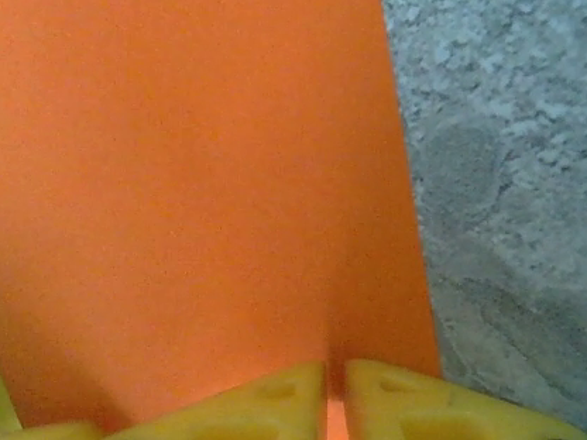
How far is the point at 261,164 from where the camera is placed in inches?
3.17

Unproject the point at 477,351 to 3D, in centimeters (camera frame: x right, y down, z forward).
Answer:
(2.5, 1.8, 7.4)

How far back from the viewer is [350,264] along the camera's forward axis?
81 millimetres

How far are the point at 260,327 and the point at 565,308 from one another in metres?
0.049

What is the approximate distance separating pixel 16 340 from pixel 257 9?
85 mm

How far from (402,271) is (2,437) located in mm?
73

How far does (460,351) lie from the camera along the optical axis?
76 mm

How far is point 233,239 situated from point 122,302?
2.8cm

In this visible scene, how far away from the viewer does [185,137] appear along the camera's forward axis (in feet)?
0.276

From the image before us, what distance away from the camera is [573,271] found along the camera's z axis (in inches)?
2.35

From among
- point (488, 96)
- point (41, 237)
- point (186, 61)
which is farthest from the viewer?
point (41, 237)

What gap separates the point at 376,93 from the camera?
0.223 ft

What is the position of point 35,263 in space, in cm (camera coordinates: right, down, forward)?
(-4.7, 0.8, 10.5)

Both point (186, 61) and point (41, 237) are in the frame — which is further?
point (41, 237)

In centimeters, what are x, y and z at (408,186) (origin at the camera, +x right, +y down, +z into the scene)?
(1.5, -0.4, 7.1)

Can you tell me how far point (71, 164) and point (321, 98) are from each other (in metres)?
0.047

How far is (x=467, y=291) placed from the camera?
0.071 m

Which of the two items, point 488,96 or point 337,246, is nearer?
point 488,96

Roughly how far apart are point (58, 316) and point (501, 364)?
0.265ft

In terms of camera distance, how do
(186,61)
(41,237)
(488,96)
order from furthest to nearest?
(41,237)
(186,61)
(488,96)

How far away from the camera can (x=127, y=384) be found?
0.364ft

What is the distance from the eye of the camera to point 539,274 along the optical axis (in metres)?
0.063

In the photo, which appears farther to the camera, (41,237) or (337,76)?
(41,237)
